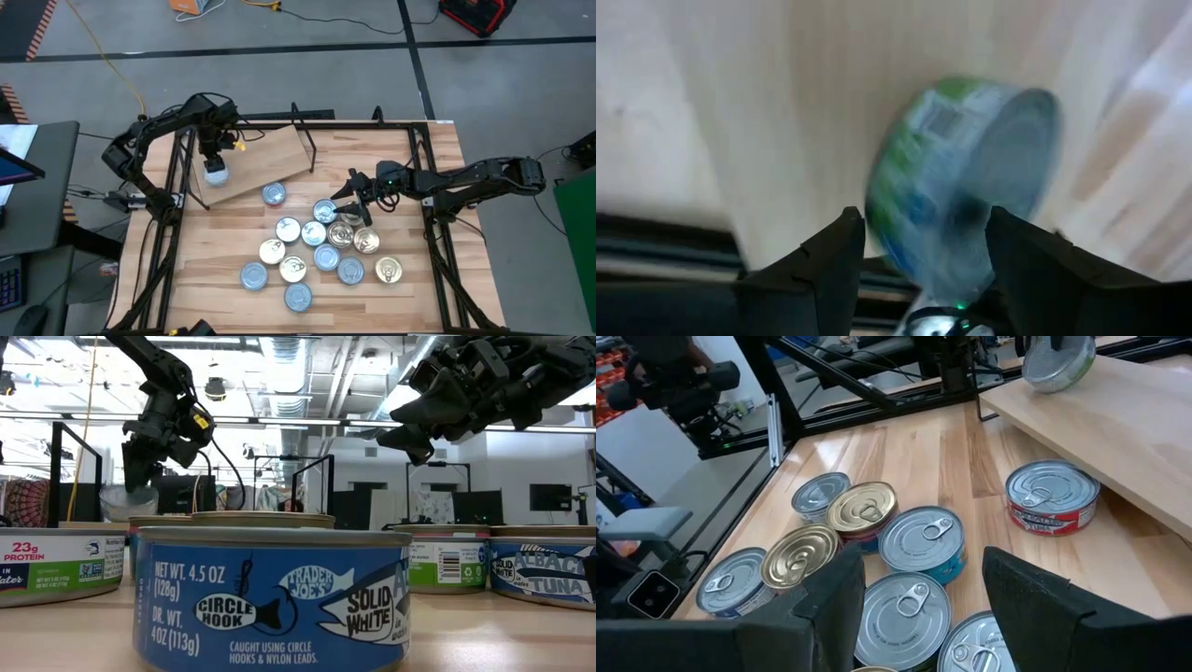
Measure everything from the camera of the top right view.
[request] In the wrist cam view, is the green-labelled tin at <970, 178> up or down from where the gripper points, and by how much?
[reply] Up by 1.7 centimetres.
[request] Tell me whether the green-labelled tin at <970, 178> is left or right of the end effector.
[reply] Right.
